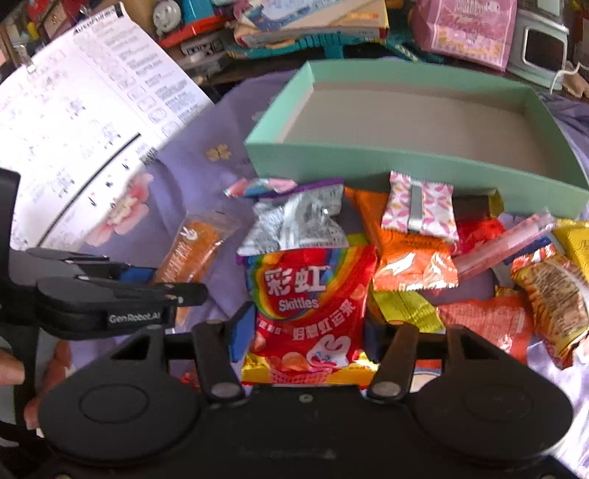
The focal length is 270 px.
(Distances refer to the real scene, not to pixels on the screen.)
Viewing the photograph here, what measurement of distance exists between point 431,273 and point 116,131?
594 millimetres

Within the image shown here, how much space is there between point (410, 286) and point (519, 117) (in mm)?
393

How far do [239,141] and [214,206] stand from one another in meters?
0.13

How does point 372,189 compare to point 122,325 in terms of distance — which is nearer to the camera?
point 122,325

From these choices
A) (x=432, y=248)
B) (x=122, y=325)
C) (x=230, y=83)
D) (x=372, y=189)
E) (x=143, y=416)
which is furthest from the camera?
(x=230, y=83)

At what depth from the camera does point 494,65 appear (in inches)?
15.33

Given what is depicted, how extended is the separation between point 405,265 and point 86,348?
343 mm

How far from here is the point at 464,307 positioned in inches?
6.78

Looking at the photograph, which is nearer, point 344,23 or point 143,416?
point 143,416

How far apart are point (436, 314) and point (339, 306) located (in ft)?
0.24

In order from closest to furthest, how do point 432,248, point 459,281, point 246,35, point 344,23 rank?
point 432,248
point 459,281
point 344,23
point 246,35

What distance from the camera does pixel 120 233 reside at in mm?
322

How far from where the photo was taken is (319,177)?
0.28m

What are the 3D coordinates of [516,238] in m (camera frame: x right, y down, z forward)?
(0.180, -0.005, 0.181)

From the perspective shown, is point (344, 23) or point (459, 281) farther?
point (344, 23)

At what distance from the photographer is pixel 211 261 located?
0.749 feet

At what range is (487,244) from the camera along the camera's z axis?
0.19m

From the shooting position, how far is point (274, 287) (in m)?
0.14

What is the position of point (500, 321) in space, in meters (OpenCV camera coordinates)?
(0.147, 0.058, 0.160)

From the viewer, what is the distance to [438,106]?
1.124 ft

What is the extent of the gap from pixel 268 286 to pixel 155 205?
0.28m

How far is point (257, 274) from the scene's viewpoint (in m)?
0.14

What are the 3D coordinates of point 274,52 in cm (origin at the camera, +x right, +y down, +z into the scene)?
(-6.5, -39.8, 46.6)
